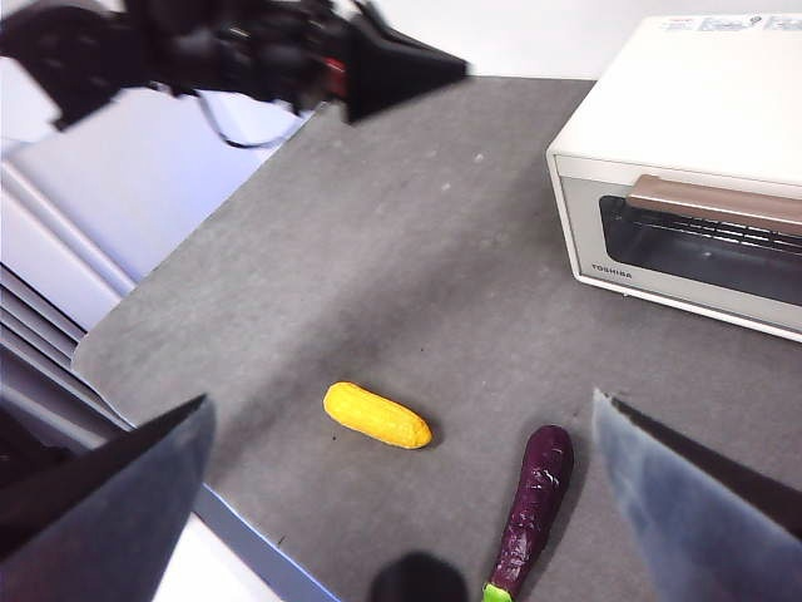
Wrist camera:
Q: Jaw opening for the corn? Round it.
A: 0.04 m.
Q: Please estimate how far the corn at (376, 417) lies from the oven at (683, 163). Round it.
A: 0.36 m.
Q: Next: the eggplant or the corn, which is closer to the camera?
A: The eggplant.
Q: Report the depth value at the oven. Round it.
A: 0.42 m.
